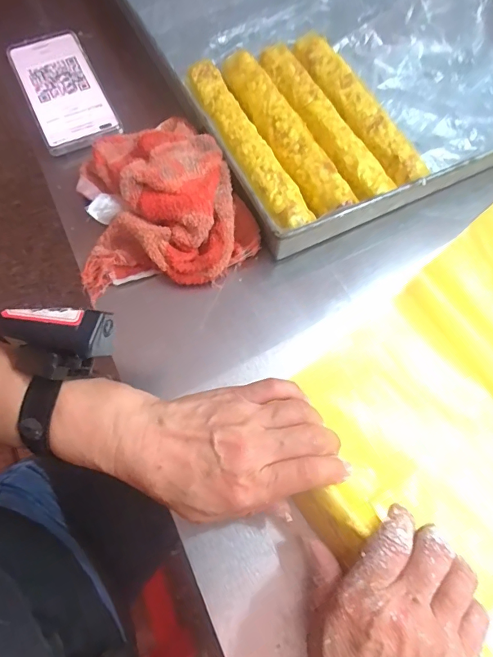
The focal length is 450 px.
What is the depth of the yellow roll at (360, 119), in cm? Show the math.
Edges: (303, 36), (416, 180)
Real size ≈ 18.6 cm
Size in pixels = √((416 − 303)² + (180 − 36)²) = 183 px
Depth = focal length × real size ÷ size in pixels = 450 × 18.6 ÷ 183 = 45.7 cm
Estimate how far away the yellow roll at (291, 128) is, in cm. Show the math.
Edges: (233, 53), (337, 208)
Real size ≈ 18.4 cm
Size in pixels = √((337 − 233)² + (208 − 53)²) = 187 px
Depth = focal length × real size ÷ size in pixels = 450 × 18.4 ÷ 187 = 44.3 cm
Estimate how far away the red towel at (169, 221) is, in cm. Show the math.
Edges: (176, 117), (176, 283)
Real size ≈ 14.6 cm
Size in pixels = 283 − 117 = 166 px
Depth = focal length × real size ÷ size in pixels = 450 × 14.6 ÷ 166 = 39.6 cm
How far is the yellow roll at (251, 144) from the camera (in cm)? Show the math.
Edges: (195, 64), (300, 227)
Real size ≈ 18.6 cm
Size in pixels = √((300 − 195)² + (227 − 64)²) = 194 px
Depth = focal length × real size ÷ size in pixels = 450 × 18.6 ÷ 194 = 43.1 cm
